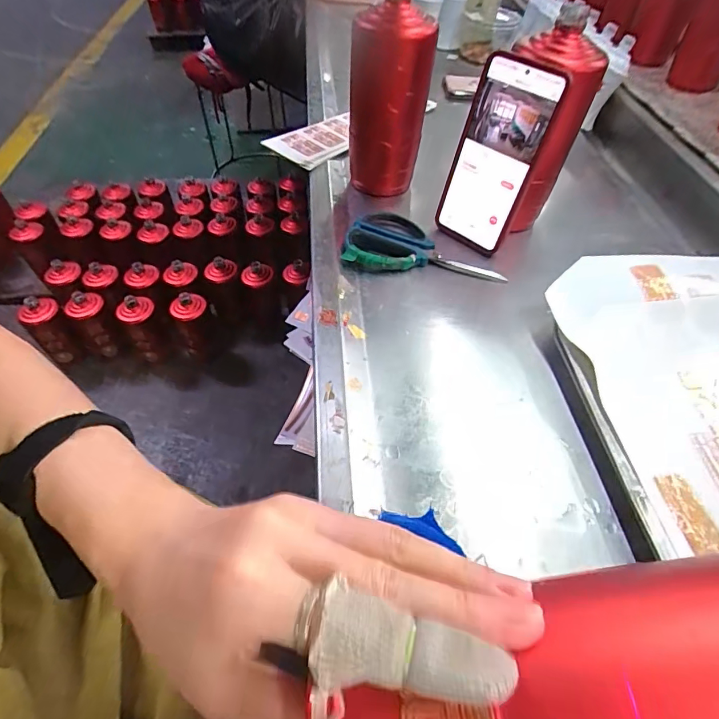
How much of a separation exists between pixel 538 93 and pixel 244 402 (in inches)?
34.40

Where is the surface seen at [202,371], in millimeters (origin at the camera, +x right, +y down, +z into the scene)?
(-389, 29, 1114)

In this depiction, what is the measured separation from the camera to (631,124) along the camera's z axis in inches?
26.99

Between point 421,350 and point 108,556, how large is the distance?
27.0 cm

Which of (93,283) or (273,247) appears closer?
(93,283)

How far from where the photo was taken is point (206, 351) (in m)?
1.14

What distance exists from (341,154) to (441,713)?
0.59 m

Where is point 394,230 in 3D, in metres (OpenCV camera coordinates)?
(0.037, -0.138, 0.480)

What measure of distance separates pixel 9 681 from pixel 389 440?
24.5 centimetres

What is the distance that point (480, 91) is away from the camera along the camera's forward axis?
0.42 m

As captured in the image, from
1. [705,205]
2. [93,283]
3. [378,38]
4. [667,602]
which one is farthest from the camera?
[93,283]

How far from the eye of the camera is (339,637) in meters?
0.14

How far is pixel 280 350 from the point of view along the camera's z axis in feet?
3.78

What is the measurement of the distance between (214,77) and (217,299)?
2.449ft

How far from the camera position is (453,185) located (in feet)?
1.56

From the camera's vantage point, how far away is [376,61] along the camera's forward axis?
496 millimetres

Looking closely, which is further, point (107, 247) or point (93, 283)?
point (107, 247)

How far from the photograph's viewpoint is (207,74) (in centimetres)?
139.9

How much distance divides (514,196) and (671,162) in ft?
1.06

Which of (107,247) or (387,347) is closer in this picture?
(387,347)

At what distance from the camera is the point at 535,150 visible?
0.41m

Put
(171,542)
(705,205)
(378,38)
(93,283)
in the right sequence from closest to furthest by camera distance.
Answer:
(171,542)
(378,38)
(705,205)
(93,283)

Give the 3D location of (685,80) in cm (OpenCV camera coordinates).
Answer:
(57.7, -49.4, 79.8)
